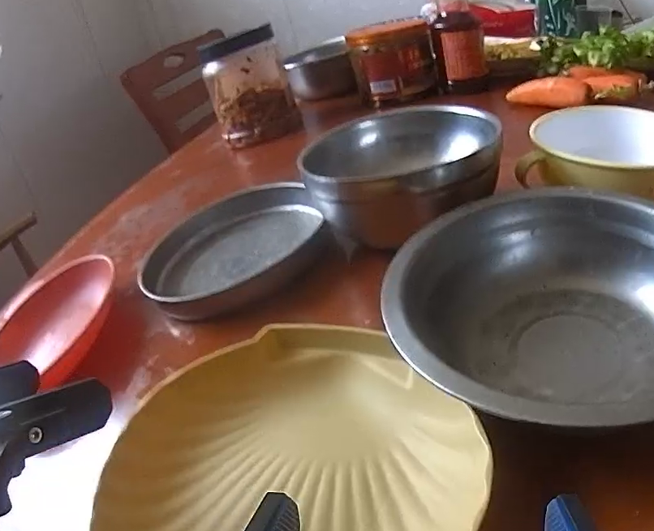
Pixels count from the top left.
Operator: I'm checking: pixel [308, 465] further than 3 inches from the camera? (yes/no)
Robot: Yes.
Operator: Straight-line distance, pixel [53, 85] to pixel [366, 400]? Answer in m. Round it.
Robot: 1.38 metres.
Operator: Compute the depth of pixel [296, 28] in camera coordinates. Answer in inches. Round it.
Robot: 54 inches.
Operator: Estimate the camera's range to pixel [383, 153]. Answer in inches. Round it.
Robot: 13 inches.
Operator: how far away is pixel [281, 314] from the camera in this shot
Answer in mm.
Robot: 280 millimetres.
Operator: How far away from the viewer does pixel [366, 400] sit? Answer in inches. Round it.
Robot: 8 inches.
